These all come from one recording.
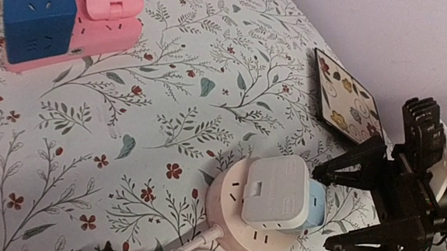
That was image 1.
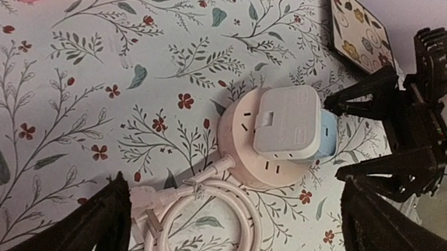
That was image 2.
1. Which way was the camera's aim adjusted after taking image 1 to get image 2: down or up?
down
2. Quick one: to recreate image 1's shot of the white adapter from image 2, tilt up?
yes
